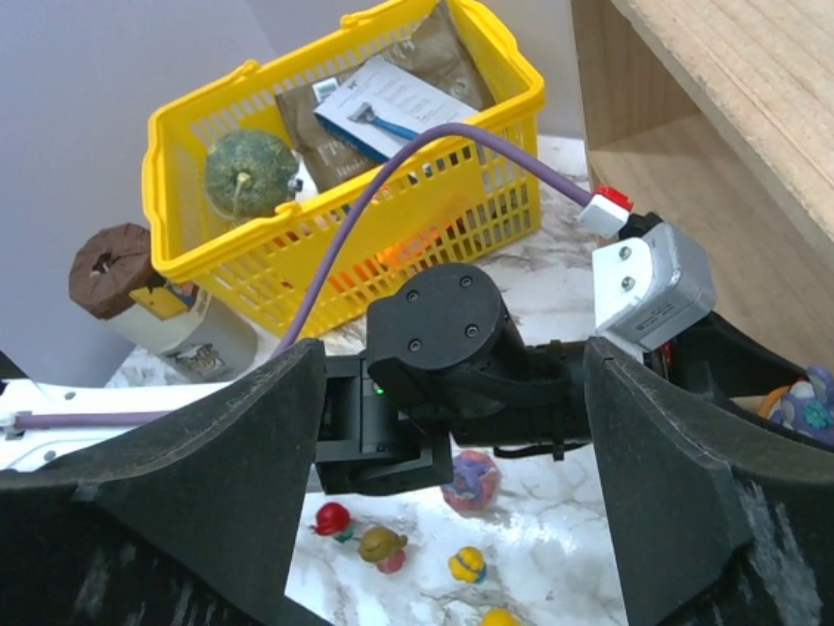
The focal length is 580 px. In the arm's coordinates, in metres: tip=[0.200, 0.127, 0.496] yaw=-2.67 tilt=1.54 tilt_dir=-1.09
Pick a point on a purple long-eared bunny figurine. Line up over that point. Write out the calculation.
Purple long-eared bunny figurine: pixel (812, 411)
Going straight down, the gripper lands at: (502, 443)
Gap right in the image ≈ 0.144 m
Gap up in the image ≈ 0.055 m
Image right, in the arm's axes = (cos(yaw), sin(yaw)) = (cos(-2.67), sin(-2.67)) = (-0.891, -0.454)
Image up, in the arm's axes = (-sin(yaw), cos(yaw)) = (0.454, -0.891)
Move = gap right × image right + gap up × image up = 0.144 × (-0.891, -0.454) + 0.055 × (0.454, -0.891) = (-0.103, -0.114) m
Goal = tip + move = (0.200, 0.127) + (-0.103, -0.114) = (0.097, 0.013) m
Length of the move = √((-0.103)² + (-0.114)²) = 0.154 m
Lined up before moving (within 0.02 m)? 0.154 ≥ 0.02, so no
